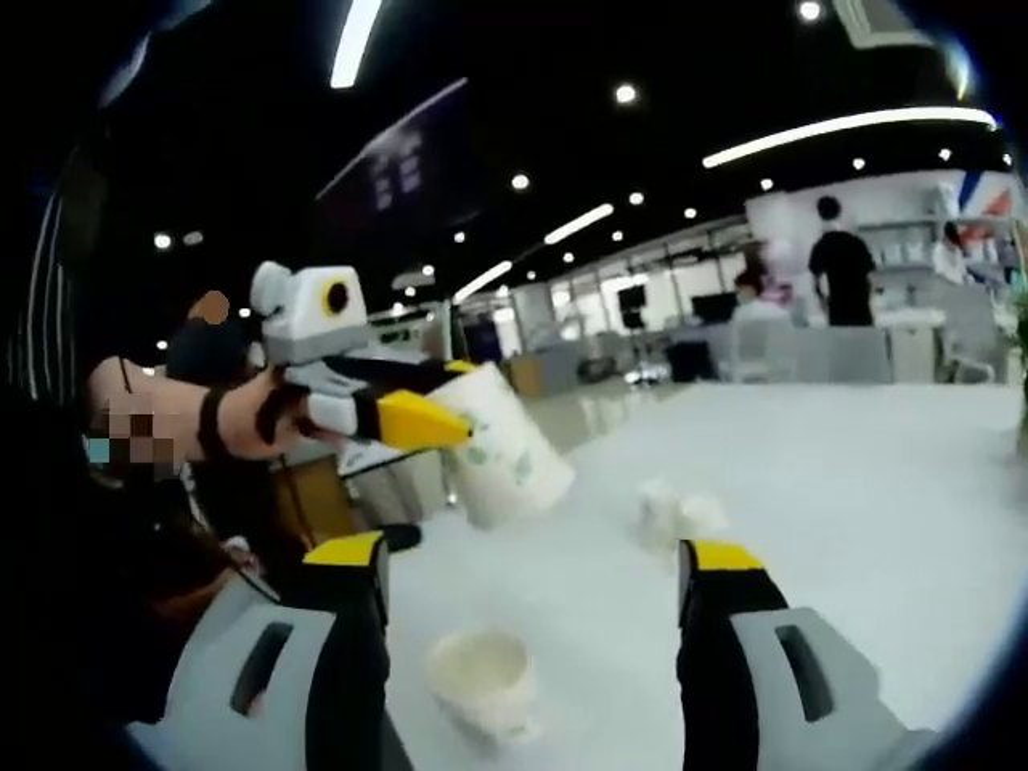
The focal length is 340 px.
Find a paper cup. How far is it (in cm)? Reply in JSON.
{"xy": [511, 474], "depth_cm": 17.8}
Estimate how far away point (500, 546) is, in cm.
49.3
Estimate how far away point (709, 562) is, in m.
0.08
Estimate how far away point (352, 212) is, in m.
0.70
